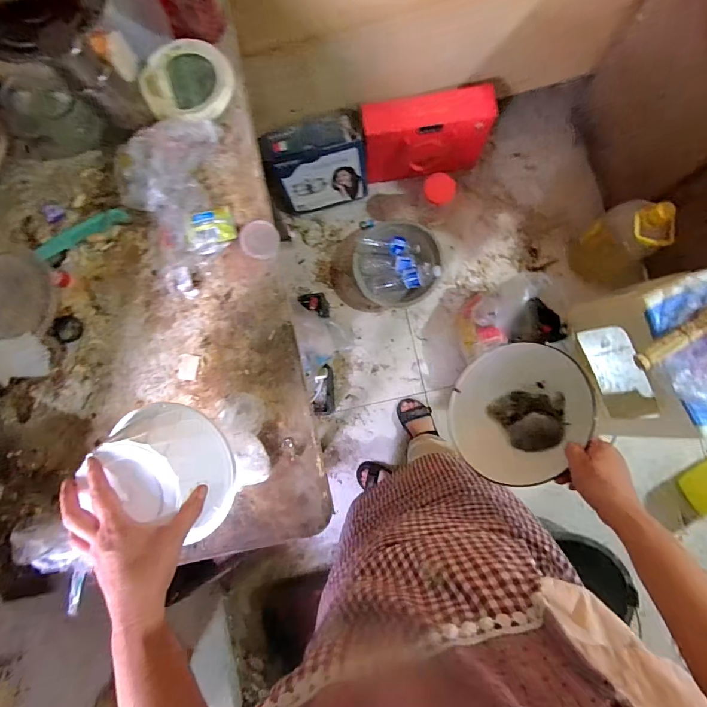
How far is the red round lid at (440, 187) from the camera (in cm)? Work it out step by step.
Edges: (423, 189), (457, 189)
Real size: about 10.0 cm
Size in the image = 457 - 423 = 34 px
Focal length: about 390 px
Distance from the camera = focal length * real size / size in the image = 390 * 10.0 / 34 = 114.7 cm
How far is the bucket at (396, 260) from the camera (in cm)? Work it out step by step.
Edges: (352, 265), (441, 265)
Real size: about 29.6 cm
Size in the image = 441 - 352 = 89 px
Distance from the camera = focal length * real size / size in the image = 390 * 29.6 / 89 = 129.7 cm
